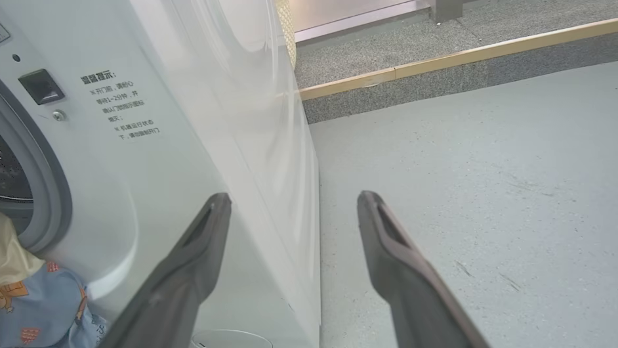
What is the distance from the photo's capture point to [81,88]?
7.57 inches

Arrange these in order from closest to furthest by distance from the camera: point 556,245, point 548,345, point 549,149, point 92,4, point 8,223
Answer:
point 92,4, point 8,223, point 548,345, point 556,245, point 549,149

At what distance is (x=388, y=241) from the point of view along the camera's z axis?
87 mm

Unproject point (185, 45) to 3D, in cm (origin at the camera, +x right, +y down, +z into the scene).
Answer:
(-8.6, -8.9, 21.4)

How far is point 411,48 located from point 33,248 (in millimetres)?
958

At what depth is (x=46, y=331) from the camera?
1.097 ft

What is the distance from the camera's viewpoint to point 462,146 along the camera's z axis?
0.777 meters

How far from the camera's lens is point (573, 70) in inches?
34.68

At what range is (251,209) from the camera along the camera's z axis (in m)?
0.300

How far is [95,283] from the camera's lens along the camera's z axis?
0.361m

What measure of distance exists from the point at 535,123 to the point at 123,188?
87.1 centimetres

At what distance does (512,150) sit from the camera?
28.79 inches

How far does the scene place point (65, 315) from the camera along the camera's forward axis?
34.7 cm

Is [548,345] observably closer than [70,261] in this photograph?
No

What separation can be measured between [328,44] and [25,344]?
107.1 centimetres

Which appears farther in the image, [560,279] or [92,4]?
[560,279]

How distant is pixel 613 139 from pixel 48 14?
94.2cm

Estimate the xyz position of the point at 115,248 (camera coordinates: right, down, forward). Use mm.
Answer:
(-199, 77, 325)

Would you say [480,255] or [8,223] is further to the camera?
[480,255]

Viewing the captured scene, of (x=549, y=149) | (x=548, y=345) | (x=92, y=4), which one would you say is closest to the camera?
(x=92, y=4)

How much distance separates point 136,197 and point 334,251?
0.452 metres

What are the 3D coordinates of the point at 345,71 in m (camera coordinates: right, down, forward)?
(0.104, -0.299, 0.931)

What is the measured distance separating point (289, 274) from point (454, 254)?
1.104 feet
